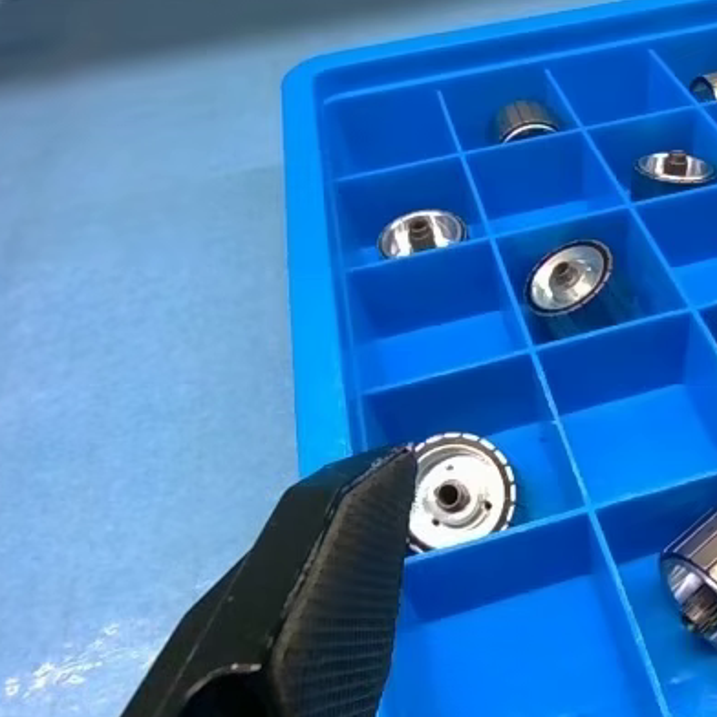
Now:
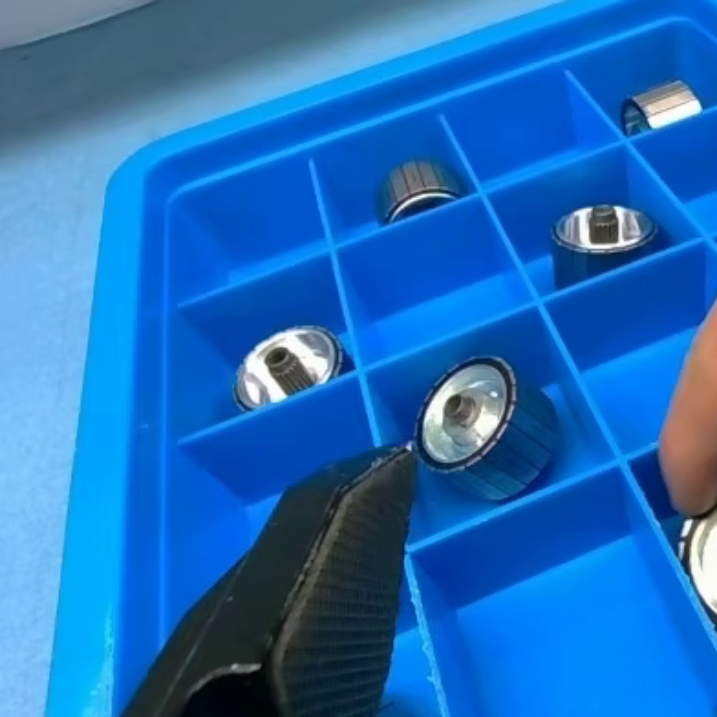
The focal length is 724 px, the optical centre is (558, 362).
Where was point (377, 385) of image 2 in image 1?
[500, 248]
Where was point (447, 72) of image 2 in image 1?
[558, 35]
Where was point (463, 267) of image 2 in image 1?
[556, 188]
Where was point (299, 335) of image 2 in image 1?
[434, 216]
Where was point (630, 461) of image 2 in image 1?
[700, 310]
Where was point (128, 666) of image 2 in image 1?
[349, 382]
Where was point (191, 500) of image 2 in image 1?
[356, 311]
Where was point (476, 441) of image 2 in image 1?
[574, 298]
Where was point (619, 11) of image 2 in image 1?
[699, 7]
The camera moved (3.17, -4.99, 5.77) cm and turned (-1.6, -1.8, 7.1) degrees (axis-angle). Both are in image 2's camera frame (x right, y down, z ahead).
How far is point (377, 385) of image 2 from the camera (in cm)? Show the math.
Match in image 1: (500, 248)
Lens distortion: small
Without the rotation = (500, 248) rotated by (1.6, 1.8, -7.1) degrees = (508, 234)
Disparity in y = 234 − 385 = -151 px
Pixels from centre = 234 − 362 = -128 px
Depth = (focal length × move down − pixels from centre × move ahead) ÷ disparity = (724 × (-4.99) − (-128) × 5.77) ÷ (-151) = (-3612.76 − (-738.56)) ÷ (-151) = -2874.2 ÷ (-151) = 19.0 cm
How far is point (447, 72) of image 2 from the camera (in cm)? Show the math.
Match in image 1: (558, 35)
Lens distortion: small
Without the rotation = (558, 35) rotated by (1.6, 1.8, -7.1) degrees = (539, 12)
Disparity in x = 539 − 447 = 92 px
Pixels from centre = 539 − 558 = -19 px
Depth = (focal length × move right − pixels from centre × move ahead) ÷ disparity = (724 × 3.17 − (-19) × 5.77) ÷ 92 = (2295.08 − (-109.63)) ÷ 92 = 2404.71 ÷ 92 = 26.1 cm
